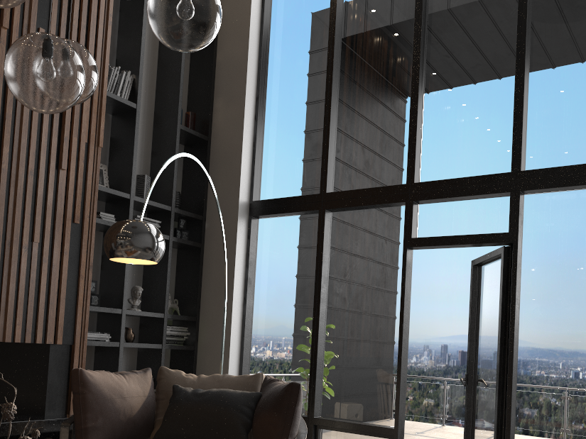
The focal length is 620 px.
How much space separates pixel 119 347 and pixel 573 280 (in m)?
3.69

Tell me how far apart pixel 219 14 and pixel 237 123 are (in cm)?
432

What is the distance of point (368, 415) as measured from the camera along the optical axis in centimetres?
522

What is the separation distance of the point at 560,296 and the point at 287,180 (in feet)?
9.08

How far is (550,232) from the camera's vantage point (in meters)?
4.73

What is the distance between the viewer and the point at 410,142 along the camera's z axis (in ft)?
17.8

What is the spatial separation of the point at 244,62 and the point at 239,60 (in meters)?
0.07

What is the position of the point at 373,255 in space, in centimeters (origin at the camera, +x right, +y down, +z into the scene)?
(71, 32, 552)

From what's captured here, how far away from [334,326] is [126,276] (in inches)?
75.3

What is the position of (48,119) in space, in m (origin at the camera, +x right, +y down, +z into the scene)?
(-1.83, -0.74, 4.77)

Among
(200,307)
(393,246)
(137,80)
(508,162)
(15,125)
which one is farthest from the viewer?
(200,307)

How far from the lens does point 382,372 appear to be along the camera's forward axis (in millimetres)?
5228

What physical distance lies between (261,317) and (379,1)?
3106 millimetres

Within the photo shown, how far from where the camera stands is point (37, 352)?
457 centimetres

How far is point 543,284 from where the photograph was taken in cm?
467

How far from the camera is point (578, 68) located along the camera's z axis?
4892 mm

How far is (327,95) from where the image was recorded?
237 inches

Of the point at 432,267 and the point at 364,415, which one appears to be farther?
the point at 432,267

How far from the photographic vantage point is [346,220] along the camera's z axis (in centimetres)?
575

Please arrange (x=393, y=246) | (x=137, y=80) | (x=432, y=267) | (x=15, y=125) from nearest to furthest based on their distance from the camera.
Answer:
(x=15, y=125)
(x=393, y=246)
(x=137, y=80)
(x=432, y=267)

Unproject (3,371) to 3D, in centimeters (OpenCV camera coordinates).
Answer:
(-217, 113, 450)

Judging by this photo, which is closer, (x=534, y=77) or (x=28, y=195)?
(x=28, y=195)

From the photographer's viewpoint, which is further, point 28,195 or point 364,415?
point 364,415
